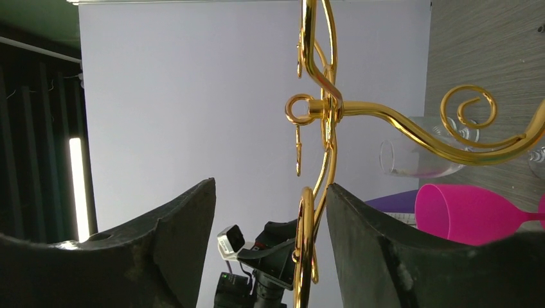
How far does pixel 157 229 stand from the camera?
8.0 centimetres

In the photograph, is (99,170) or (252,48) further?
(99,170)

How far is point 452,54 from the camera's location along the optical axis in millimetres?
571

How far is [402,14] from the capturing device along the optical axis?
0.728m

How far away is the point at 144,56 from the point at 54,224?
1786 mm

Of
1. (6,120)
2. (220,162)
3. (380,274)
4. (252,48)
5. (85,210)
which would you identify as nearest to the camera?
(380,274)

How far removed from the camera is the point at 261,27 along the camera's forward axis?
0.747m

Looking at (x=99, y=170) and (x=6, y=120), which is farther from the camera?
(x=6, y=120)

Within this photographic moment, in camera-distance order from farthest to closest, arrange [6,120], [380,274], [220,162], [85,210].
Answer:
[85,210]
[6,120]
[220,162]
[380,274]

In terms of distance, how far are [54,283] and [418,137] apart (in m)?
0.181

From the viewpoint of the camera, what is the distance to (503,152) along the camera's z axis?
0.165 metres

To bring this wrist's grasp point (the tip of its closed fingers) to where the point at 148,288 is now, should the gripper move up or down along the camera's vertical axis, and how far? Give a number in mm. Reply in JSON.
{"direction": "down", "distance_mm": 19}

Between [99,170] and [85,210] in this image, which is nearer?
[99,170]

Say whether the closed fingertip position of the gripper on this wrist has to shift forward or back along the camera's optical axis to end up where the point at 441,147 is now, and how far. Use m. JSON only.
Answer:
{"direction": "forward", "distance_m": 0.020}

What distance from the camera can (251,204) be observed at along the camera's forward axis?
82.4cm

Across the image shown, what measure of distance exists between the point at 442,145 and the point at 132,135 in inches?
32.25

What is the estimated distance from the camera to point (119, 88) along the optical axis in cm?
78.5

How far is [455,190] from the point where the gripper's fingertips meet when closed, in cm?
28.7

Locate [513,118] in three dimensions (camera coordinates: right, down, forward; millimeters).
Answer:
(364, -56, 418)

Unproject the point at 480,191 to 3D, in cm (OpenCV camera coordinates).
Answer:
(24.9, 4.4, 33.3)

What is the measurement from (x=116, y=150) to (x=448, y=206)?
0.835 m

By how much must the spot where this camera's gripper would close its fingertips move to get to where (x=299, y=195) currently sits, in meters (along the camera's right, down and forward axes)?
(0.076, 0.102, 0.665)

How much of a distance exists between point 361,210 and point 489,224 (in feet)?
1.004

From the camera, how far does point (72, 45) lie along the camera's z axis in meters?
1.968

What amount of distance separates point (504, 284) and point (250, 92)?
76.8cm

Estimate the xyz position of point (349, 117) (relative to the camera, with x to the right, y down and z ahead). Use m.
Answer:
(0.210, -0.104, 0.775)

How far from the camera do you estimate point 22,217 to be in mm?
1676
